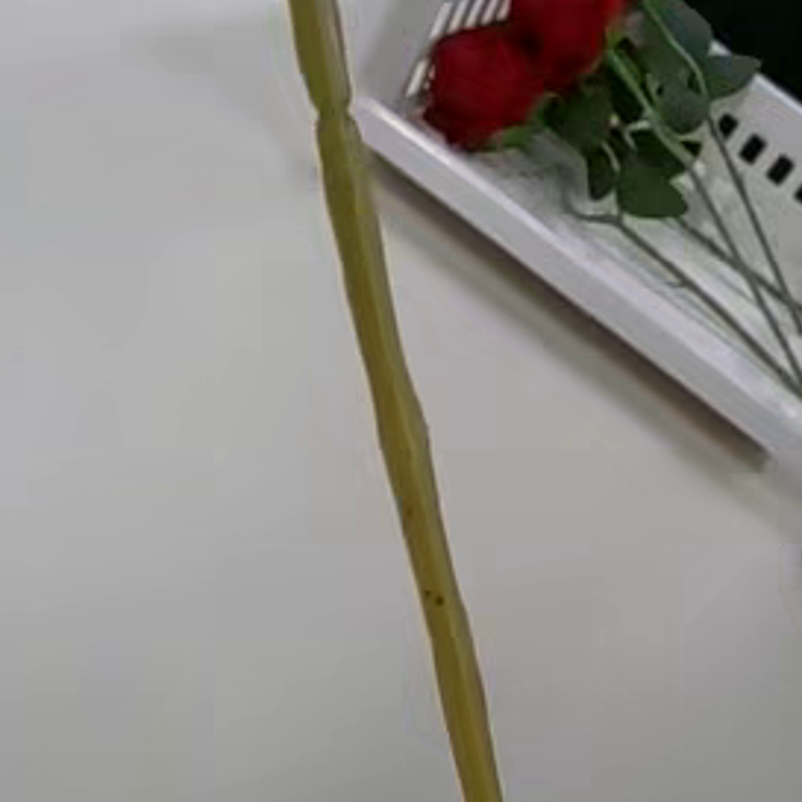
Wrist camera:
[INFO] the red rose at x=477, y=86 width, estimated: 3 in.
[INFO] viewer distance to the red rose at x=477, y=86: 27 in.
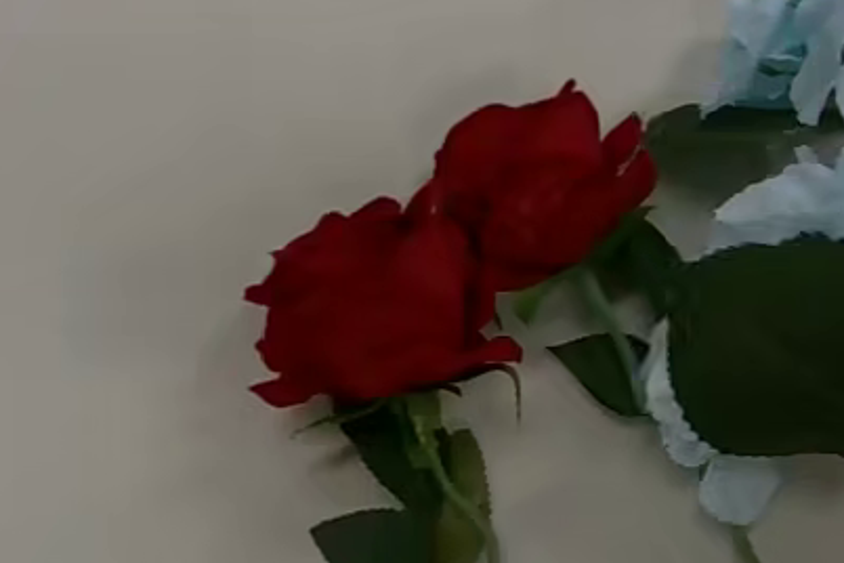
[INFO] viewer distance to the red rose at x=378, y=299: 10 in.
